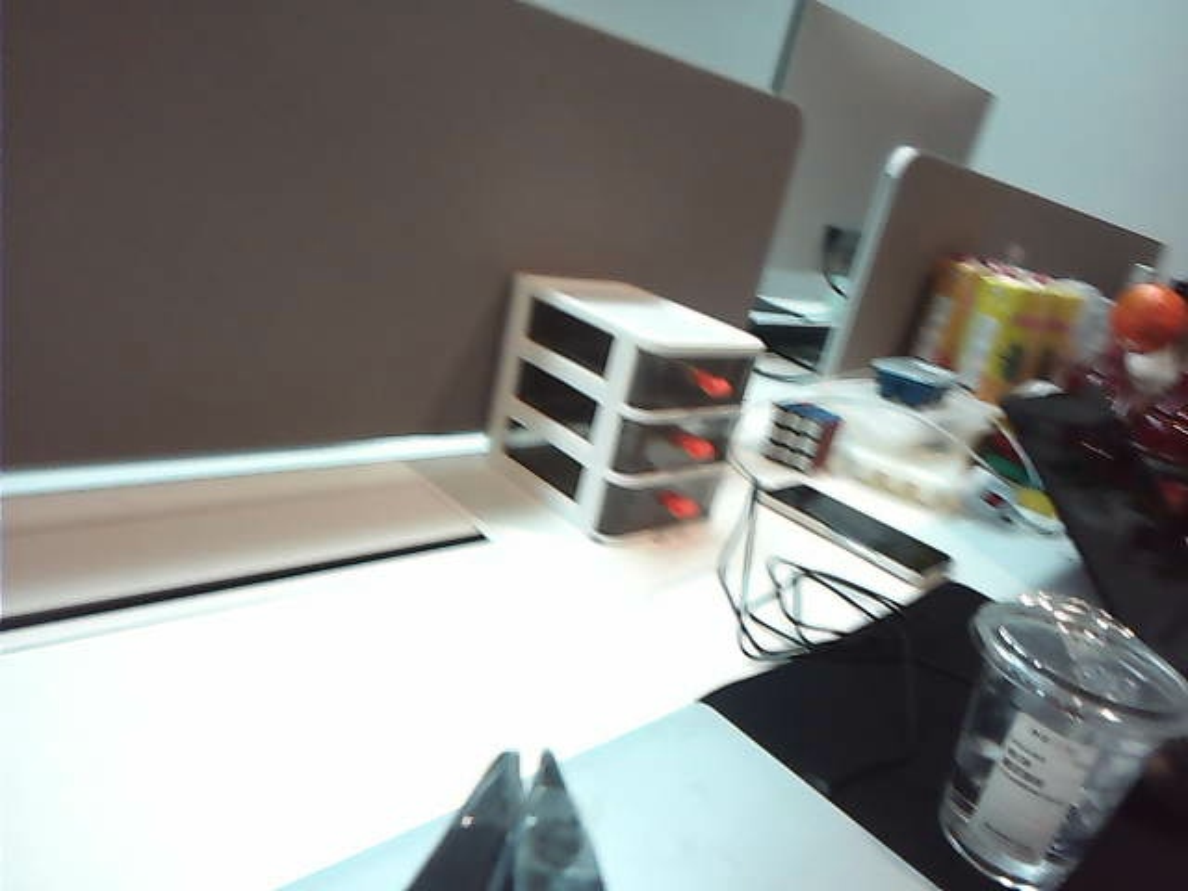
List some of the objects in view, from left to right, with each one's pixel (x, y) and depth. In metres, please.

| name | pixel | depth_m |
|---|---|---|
| gray partition panel | [240, 225] | 0.502 |
| white drawer organizer | [615, 403] | 0.586 |
| black cable | [758, 639] | 0.541 |
| black desk mat | [834, 715] | 0.470 |
| gray partition panel | [862, 93] | 1.296 |
| black smartphone | [895, 552] | 0.708 |
| gray partition panel | [925, 208] | 1.039 |
| clear plastic cup | [1068, 708] | 0.343 |

